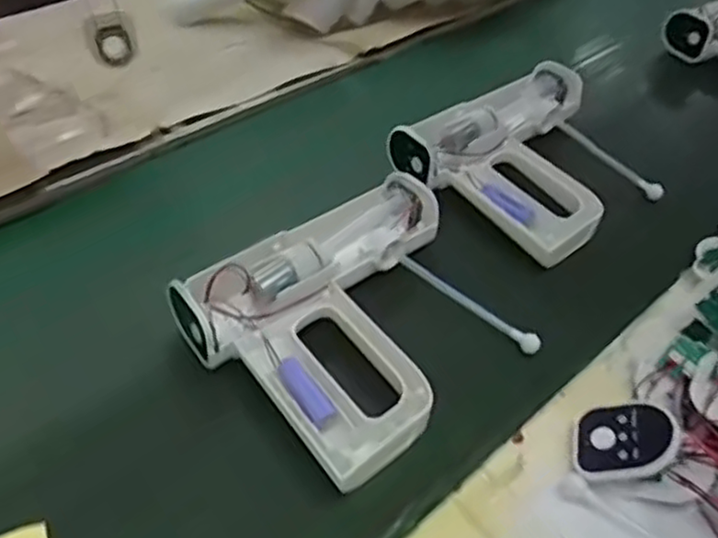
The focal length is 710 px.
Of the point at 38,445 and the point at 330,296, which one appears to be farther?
the point at 38,445

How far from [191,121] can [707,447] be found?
513mm

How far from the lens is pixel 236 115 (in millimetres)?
706

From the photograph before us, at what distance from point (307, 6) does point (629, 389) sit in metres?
0.608

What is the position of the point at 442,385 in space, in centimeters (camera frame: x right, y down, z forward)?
(5.8, 8.1, 49.3)

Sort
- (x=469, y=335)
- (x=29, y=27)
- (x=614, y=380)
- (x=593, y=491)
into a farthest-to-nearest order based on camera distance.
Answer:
(x=29, y=27)
(x=469, y=335)
(x=614, y=380)
(x=593, y=491)

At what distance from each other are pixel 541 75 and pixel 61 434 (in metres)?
0.625

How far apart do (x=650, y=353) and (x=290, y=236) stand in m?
0.262

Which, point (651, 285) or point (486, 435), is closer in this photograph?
point (486, 435)

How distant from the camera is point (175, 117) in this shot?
695 millimetres

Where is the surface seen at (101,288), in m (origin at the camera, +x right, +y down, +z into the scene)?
(-0.284, 0.022, 0.782)

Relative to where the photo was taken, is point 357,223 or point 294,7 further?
point 294,7

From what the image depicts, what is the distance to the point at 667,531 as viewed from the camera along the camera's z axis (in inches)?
15.03

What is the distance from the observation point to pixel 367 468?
1.333 feet

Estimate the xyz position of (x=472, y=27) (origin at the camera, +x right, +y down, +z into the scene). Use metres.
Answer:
(0.151, -0.321, 0.940)

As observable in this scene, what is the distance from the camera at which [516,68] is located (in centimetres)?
96.8

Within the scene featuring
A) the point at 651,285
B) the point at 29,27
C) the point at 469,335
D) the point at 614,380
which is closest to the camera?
the point at 614,380

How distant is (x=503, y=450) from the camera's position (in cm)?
41.9

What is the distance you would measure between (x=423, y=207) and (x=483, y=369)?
14.2cm

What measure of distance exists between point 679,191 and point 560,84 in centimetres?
28.6

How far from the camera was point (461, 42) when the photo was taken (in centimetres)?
95.7

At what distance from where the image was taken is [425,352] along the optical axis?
1.653ft

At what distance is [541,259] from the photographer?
556 mm
